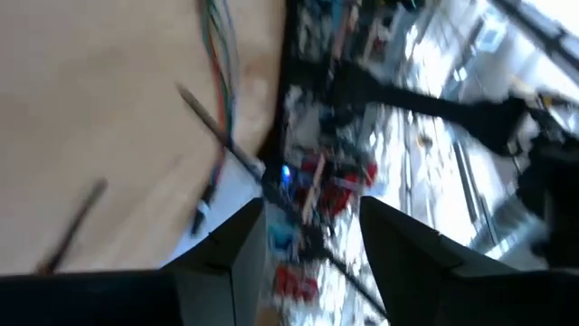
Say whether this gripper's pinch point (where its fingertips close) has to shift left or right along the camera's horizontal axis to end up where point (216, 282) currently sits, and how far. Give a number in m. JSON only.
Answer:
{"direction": "left", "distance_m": 0.024}

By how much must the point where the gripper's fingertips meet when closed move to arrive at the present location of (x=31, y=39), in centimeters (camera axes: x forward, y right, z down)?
(1.1, -11.6, -6.9)

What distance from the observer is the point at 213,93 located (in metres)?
0.29

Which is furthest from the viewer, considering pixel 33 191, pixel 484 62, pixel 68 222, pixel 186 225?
pixel 484 62

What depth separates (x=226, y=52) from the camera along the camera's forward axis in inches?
11.64

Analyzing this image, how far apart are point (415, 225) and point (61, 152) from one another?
166mm

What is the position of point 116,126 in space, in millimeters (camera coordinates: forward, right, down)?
(179, -105, -22)

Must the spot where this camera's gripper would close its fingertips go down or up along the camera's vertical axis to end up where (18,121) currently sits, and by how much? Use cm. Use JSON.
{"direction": "up", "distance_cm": 3.6}

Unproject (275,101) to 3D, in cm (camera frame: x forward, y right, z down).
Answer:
(56.0, -2.1, -11.5)

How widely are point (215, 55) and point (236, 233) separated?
0.24 m

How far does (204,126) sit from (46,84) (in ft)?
0.55

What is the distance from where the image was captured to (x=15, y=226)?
0.14m

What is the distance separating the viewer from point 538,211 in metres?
0.32

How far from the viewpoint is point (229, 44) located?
29.5 cm

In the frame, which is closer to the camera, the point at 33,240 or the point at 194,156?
the point at 33,240

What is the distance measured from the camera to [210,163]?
33.9 cm

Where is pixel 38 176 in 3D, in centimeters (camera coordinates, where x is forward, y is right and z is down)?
(14.0, -11.9, 0.7)

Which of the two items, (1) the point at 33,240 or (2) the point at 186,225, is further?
(2) the point at 186,225

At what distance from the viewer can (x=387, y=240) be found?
0.277 ft

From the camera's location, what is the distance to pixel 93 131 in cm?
16.4

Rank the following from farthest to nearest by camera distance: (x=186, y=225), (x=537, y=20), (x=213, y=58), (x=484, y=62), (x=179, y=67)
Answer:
(x=484, y=62) → (x=537, y=20) → (x=186, y=225) → (x=213, y=58) → (x=179, y=67)

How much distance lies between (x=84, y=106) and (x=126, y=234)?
0.358 ft

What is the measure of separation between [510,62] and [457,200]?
169.1 cm

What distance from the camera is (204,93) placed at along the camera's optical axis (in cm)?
27.7

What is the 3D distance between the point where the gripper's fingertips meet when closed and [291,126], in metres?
0.53

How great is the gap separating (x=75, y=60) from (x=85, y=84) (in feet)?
0.04

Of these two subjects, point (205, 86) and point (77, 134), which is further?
point (205, 86)
